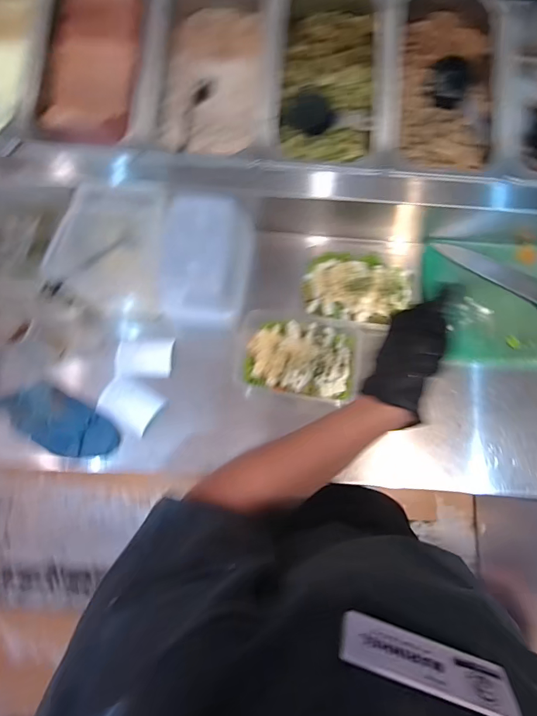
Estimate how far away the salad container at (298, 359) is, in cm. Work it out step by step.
Edge pixels: (244, 347), (356, 367)
Actual size ~ 16.3 cm
Size in the image = sqrt((356 - 244)**2 + (367 - 347)**2) = 114 px
Focal length ~ 410 px
Distance from the camera = focal length * actual size / size in the image = 410 * 16.3 / 114 = 58.6 cm
